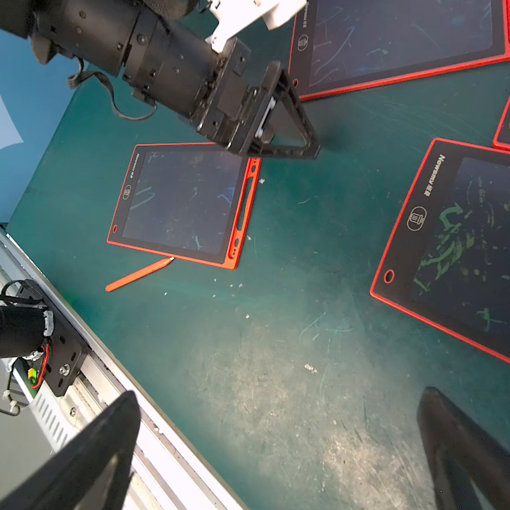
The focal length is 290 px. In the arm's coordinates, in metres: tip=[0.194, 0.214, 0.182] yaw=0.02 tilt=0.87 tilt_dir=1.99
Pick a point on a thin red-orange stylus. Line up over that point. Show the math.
Thin red-orange stylus: pixel (139, 273)
Spot straight below the gripper: (365, 375)
Offset right in the image: about -0.274 m
Offset up in the image: about 0.105 m
Image right, in the arm's axes = (cos(yaw), sin(yaw)) = (cos(0.02), sin(0.02)) = (1.000, 0.020)
Image up, in the arm's axes = (-sin(yaw), cos(yaw)) = (-0.020, 1.000)
Move = offset right * image right + offset up * image up = -0.274 * (1.000, 0.020) + 0.105 * (-0.020, 1.000) = (-0.276, 0.100) m
New position = tip + move = (0.194, 0.214) + (-0.276, 0.100) = (-0.082, 0.314) m
Distance to move = sqrt((-0.276)^2 + 0.100^2) = 0.294 m
Lined up already (within 0.02 m)? 0.294 >= 0.02, so no
